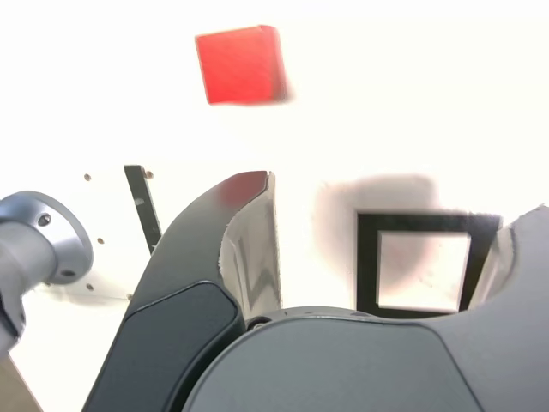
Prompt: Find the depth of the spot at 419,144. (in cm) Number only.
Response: 22.0

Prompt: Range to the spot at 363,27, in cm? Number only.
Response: 19.9

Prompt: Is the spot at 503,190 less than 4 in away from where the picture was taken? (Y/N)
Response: N

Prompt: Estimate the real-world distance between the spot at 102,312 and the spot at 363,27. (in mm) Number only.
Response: 378

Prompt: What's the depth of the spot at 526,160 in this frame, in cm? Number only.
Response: 20.9

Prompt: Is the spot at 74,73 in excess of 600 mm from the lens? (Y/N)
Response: N

